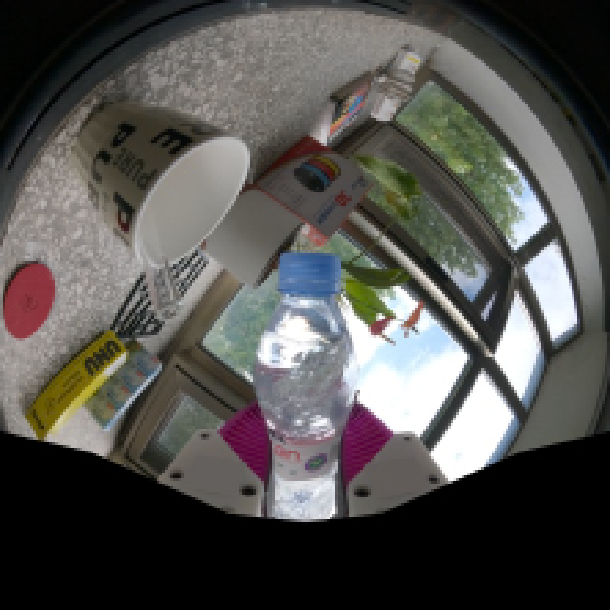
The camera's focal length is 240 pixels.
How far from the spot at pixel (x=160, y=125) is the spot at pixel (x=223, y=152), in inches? 1.8 in
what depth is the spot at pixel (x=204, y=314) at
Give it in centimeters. 74.3 cm
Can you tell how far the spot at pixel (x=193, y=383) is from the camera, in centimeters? 65.9 cm
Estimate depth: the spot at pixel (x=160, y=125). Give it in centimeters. 7.6 cm
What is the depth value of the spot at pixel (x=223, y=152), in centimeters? 11.3 cm
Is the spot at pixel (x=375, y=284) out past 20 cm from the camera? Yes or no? yes
